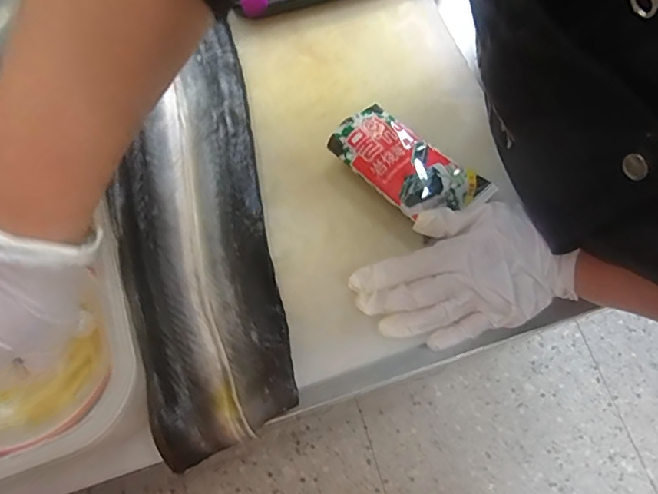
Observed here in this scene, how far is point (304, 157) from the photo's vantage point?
444 millimetres

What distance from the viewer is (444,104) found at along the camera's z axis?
468 mm

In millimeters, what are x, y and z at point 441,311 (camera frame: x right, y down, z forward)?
(86, 50, 371)

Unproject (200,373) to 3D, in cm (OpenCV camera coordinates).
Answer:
(-9.1, 9.1, 35.8)

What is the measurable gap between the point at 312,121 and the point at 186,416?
0.889 feet

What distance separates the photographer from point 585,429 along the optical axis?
1124 mm

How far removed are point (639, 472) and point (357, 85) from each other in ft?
3.796

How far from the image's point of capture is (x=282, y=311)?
386mm

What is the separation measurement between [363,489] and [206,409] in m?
0.851

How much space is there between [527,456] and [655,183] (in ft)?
3.530

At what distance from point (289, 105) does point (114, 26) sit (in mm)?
244

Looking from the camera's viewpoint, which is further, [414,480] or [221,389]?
[414,480]

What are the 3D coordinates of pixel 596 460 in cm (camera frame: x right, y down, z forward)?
(62.9, 50.1, 109.5)

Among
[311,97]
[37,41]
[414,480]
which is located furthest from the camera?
[414,480]

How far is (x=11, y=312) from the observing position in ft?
0.818

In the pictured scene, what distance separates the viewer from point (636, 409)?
1143 mm

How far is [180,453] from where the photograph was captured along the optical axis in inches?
14.00

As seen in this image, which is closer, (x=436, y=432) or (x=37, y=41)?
(x=37, y=41)

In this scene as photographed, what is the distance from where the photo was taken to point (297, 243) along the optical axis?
1.358 feet

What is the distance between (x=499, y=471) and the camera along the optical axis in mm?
1088

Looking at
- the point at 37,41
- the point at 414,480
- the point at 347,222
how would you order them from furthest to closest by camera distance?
the point at 414,480, the point at 347,222, the point at 37,41

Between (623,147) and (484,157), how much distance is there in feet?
0.666
